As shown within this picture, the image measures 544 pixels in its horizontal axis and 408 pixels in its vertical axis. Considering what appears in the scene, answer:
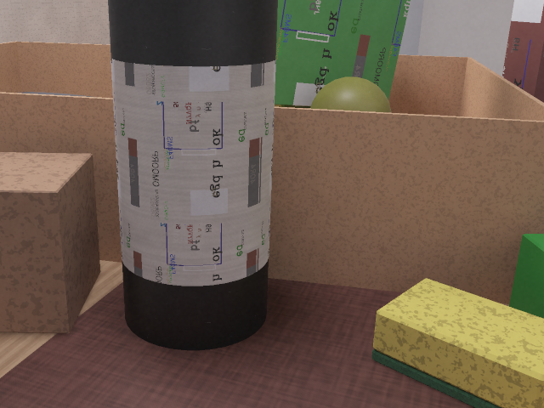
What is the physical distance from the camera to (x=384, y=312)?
1.042ft

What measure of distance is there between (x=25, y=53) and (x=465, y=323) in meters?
0.72

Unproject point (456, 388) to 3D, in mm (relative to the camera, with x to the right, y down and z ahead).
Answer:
(90, 91, 299)

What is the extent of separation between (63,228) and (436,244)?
9.13 inches

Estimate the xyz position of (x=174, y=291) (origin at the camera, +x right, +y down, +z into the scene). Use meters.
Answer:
(-0.052, 0.047, 0.318)

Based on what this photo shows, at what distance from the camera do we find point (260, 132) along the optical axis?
0.31 metres

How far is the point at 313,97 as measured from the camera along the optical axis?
0.55m

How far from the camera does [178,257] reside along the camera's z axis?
311mm

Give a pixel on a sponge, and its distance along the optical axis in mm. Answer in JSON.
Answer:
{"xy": [475, 348], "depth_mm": 288}

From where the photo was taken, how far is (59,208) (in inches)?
12.46

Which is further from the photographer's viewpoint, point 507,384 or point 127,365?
point 127,365

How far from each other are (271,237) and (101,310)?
122 millimetres

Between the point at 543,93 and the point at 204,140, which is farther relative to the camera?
the point at 543,93

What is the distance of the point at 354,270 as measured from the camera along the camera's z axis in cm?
40.7

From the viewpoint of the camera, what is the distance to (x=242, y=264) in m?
0.33

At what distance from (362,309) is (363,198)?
0.07m

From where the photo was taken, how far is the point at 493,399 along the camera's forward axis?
28.7cm

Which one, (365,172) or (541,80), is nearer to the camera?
(365,172)
